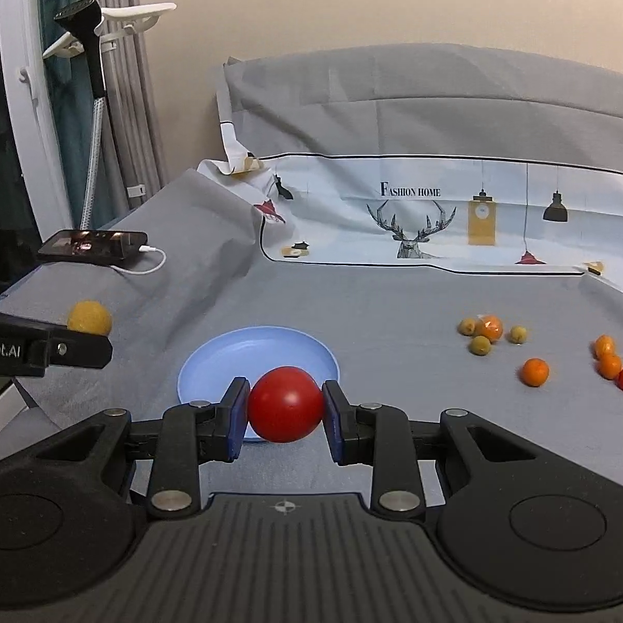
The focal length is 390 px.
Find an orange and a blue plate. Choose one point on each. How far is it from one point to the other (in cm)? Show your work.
Orange: at (536, 369), depth ≈ 41.6 cm
Blue plate: at (245, 352), depth ≈ 52.3 cm
Difference across the image ≈ 37.6 cm
Depth difference = 52.3 − 41.6 = 10.7 cm
Straight-line distance = √(difference across the image² + depth difference²) = √(37.6² + 10.7²) = 39.1 cm
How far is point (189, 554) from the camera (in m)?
0.044
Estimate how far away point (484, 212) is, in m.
0.710
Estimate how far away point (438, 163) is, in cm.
70.9
